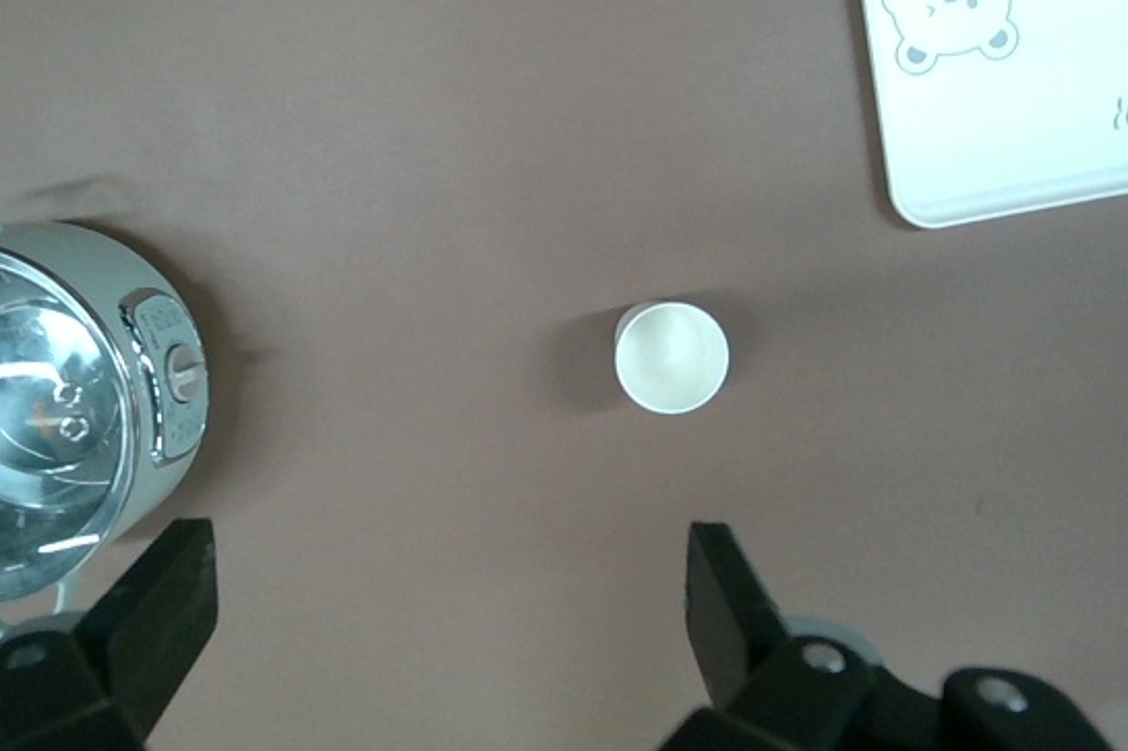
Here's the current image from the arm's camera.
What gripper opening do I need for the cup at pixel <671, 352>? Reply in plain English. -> The cup at pixel <671, 352> is approximately 7.8 cm in width.
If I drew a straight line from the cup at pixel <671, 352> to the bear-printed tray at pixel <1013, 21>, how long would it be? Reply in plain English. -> A straight line from the cup at pixel <671, 352> to the bear-printed tray at pixel <1013, 21> would be 36.6 cm long.
